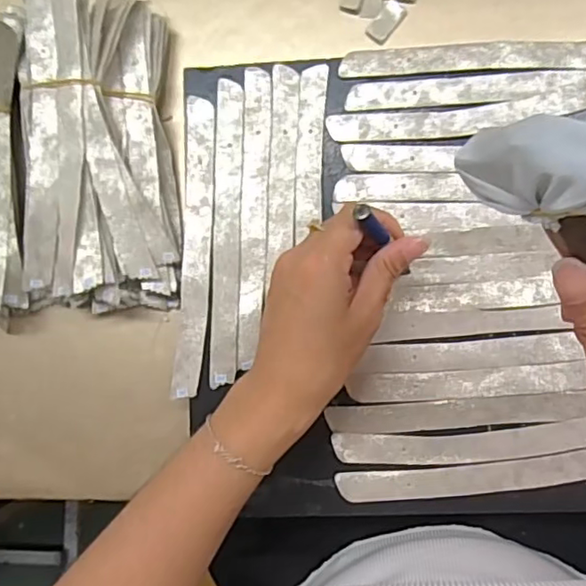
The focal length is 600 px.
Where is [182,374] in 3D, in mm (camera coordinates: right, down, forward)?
(-72, 54, 406)

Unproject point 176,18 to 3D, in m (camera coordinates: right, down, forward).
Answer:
(-0.084, -0.201, 0.445)

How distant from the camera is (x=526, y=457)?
14.36 inches

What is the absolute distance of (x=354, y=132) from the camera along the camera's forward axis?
39.5 cm

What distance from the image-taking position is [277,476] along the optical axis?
0.393 metres

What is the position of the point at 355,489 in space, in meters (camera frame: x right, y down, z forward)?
(0.040, 0.126, 0.382)

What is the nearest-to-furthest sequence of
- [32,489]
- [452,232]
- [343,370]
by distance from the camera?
[343,370]
[452,232]
[32,489]

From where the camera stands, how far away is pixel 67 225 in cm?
41.3

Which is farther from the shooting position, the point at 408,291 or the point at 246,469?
the point at 408,291

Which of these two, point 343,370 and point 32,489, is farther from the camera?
point 32,489

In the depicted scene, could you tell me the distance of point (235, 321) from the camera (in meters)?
0.399

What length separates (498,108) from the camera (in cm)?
37.7

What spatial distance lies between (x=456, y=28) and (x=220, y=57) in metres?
0.170

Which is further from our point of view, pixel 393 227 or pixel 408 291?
pixel 408 291

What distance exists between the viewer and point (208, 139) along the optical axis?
1.344ft

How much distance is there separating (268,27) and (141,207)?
6.30 inches

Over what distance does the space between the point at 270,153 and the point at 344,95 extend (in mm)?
63

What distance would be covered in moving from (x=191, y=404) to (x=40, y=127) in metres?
0.206

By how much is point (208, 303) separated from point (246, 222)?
2.33 inches

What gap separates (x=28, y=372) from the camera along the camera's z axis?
44.6cm

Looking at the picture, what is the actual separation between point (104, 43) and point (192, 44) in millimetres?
62

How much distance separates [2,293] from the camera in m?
0.424

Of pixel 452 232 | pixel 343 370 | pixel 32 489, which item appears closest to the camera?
pixel 343 370
